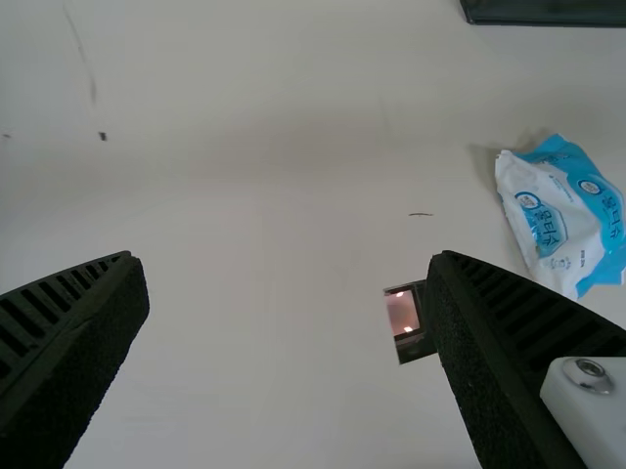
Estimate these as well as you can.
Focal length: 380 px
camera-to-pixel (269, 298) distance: 282 millimetres
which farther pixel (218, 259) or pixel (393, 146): pixel (393, 146)
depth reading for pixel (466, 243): 338 millimetres
